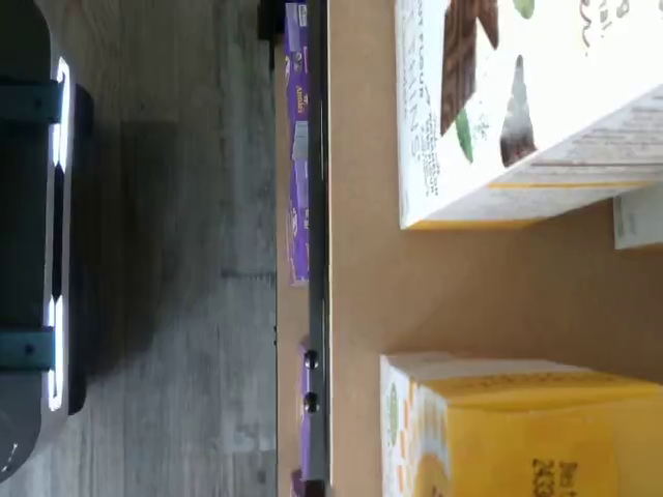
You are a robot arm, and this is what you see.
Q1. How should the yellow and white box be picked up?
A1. Grip it gently by its sides so the thin cardboard doesn't get crushed.

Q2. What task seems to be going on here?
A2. The robot seems to be working with packaged goods on shelves, perhaps picking or restocking them.

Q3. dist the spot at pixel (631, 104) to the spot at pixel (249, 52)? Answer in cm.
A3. 97.4 centimetres

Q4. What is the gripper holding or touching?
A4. Nothing that can be seen

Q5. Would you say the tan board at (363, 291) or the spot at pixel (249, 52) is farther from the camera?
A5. The spot at pixel (249, 52)

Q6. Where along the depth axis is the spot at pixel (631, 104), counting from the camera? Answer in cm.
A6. 10.2 centimetres

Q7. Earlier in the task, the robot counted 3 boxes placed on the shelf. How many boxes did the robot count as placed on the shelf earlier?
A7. It counted 3 boxes.

